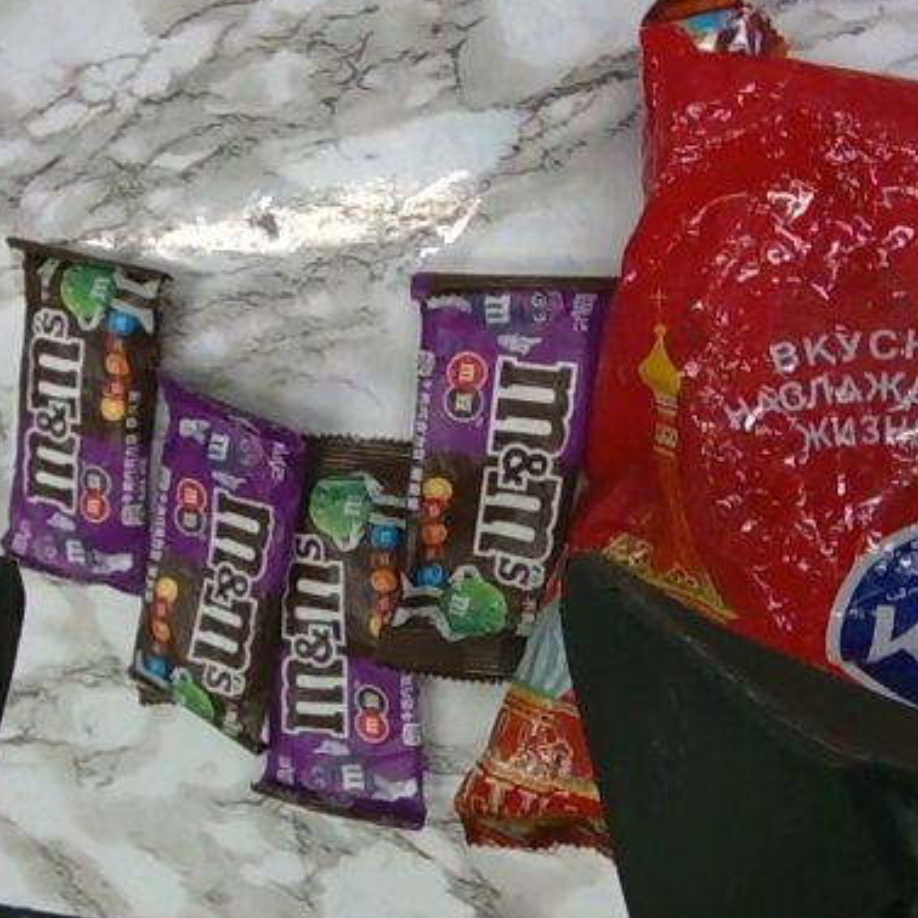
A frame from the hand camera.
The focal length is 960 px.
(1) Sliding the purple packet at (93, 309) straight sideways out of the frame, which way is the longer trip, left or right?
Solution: right
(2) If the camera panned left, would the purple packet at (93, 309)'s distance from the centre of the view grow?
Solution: no
